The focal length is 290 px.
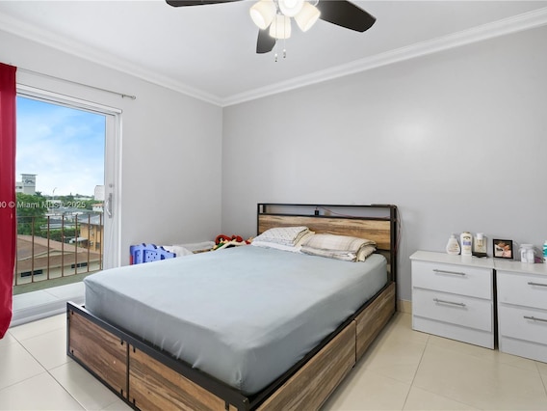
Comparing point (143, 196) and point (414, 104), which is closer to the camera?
point (414, 104)

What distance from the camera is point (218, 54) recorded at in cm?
303

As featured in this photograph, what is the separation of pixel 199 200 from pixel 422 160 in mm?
2884

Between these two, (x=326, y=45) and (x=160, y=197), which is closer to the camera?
(x=326, y=45)

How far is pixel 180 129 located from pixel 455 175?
328 cm

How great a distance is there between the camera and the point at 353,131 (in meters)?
3.27

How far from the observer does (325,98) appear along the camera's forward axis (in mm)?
3473

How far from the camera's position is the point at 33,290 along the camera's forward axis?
300cm

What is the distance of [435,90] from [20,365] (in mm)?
4073

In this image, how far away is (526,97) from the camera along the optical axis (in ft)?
7.95

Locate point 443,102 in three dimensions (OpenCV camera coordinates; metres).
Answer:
(1.62, -0.98, 2.76)

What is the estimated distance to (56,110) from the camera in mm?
2891

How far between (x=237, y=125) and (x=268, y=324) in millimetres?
3496

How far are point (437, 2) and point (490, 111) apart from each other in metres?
1.04

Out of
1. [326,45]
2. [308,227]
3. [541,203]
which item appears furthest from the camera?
[308,227]

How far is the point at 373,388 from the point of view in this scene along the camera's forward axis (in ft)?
5.76

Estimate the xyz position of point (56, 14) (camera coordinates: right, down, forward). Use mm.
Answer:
(-1795, -1572, 2350)

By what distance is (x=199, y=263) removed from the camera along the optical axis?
7.94ft

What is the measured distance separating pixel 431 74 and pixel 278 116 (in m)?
1.82

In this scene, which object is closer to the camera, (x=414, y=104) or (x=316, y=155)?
(x=414, y=104)

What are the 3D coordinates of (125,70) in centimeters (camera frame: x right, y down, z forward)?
(-168, -153, 324)

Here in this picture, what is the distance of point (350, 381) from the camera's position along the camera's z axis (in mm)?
1820

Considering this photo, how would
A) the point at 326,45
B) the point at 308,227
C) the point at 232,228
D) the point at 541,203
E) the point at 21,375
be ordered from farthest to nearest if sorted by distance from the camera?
the point at 232,228
the point at 308,227
the point at 326,45
the point at 541,203
the point at 21,375
